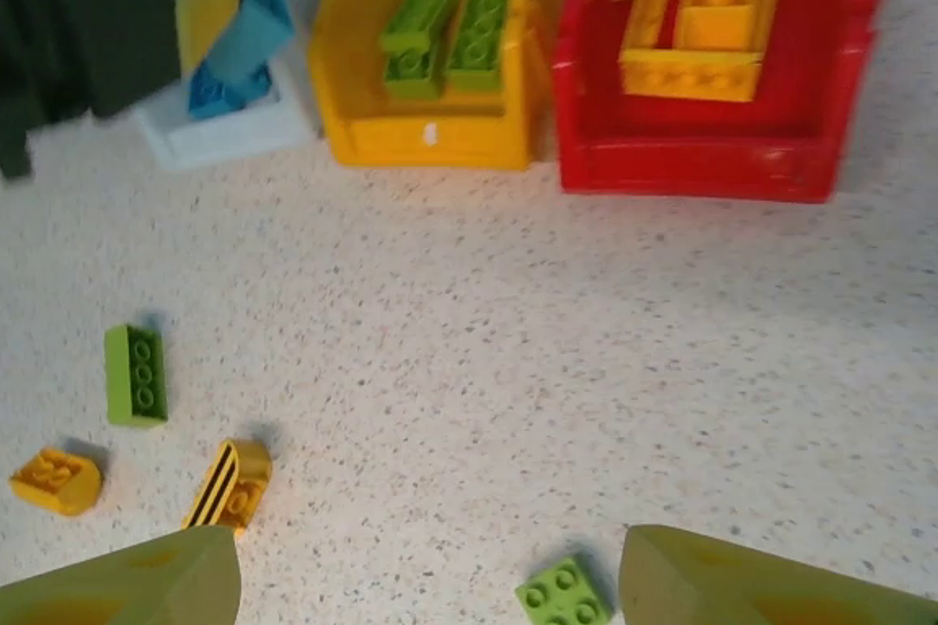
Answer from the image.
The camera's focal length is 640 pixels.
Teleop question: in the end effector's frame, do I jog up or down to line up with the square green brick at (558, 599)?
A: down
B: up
A
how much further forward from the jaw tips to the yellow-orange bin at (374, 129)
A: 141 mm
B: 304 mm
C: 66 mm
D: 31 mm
B
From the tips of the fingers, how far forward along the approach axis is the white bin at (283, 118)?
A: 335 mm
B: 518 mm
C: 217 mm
A
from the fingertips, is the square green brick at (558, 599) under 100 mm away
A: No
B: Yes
A
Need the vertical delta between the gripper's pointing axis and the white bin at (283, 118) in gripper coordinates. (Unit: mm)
up by 10 mm
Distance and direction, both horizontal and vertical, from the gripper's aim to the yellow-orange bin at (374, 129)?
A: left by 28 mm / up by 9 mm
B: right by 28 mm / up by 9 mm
A
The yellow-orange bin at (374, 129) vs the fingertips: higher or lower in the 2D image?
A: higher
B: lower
A
